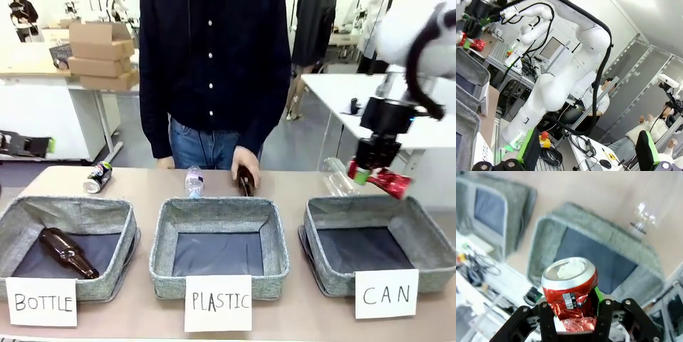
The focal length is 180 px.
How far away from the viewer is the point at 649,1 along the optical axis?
242.7 centimetres

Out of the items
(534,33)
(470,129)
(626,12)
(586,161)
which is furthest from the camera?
(626,12)

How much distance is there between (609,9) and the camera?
3168mm

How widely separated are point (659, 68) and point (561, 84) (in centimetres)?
251.0

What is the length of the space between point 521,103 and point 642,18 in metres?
2.551

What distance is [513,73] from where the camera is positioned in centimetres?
182.0

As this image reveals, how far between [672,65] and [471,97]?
2.867 metres

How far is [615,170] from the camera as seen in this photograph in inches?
45.57

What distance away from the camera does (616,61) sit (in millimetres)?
3697

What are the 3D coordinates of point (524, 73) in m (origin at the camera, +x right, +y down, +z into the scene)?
(-0.497, -0.127, 1.951)

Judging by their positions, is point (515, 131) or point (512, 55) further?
point (512, 55)

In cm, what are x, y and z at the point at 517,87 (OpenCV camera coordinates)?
(-62.8, 2.2, 212.4)

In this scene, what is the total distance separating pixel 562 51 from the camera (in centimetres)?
193.9

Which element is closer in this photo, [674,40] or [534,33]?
[534,33]

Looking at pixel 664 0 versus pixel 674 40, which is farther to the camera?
pixel 674 40

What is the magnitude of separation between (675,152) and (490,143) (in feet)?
6.832

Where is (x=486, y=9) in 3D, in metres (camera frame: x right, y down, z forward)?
(-0.298, -0.271, 0.568)

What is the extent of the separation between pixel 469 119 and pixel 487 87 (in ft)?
0.722

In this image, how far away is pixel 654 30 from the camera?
9.803 feet

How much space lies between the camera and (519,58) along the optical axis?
187.0 cm

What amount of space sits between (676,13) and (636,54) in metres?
1.317

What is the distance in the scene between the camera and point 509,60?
1.788m

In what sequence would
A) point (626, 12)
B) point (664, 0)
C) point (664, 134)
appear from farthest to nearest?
point (626, 12) > point (664, 0) > point (664, 134)
